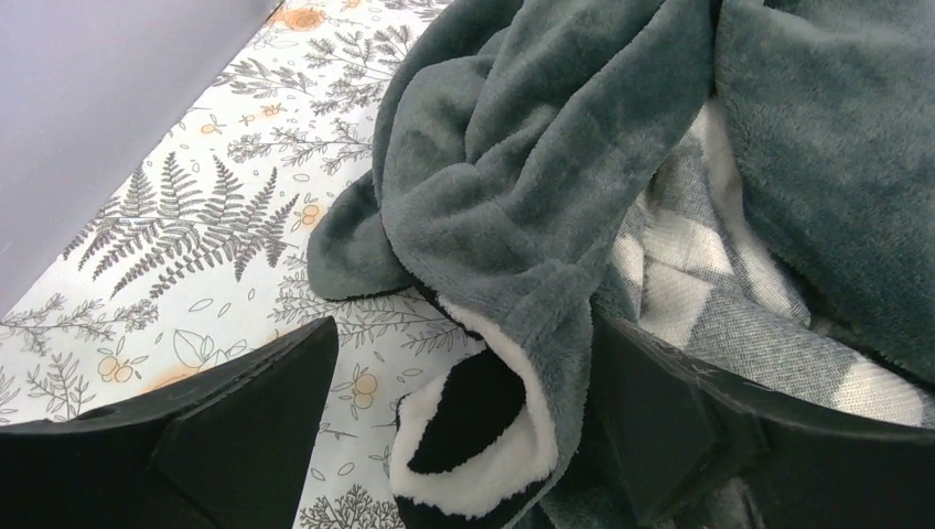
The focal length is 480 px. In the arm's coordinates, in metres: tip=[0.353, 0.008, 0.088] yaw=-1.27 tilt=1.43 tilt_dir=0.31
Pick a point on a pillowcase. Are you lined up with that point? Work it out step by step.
Pillowcase: at (530, 165)
Spot straight below the gripper: (457, 321)
Gap right in the image: about 0.027 m
Gap up in the image: about 0.065 m
Image right, in the arm's axes = (cos(yaw), sin(yaw)) = (cos(-1.27), sin(-1.27)) = (0.296, -0.955)
Image up, in the arm's axes = (-sin(yaw), cos(yaw)) = (0.955, 0.296)
Move = gap right * image right + gap up * image up = 0.027 * (0.296, -0.955) + 0.065 * (0.955, 0.296) = (0.070, -0.007) m
New position = tip + move = (0.353, 0.008) + (0.070, -0.007) = (0.423, 0.001) m
Length of the move = sqrt(0.070^2 + (-0.007)^2) = 0.070 m
Lined up (within 0.02 m)? 0.070 >= 0.02, so no
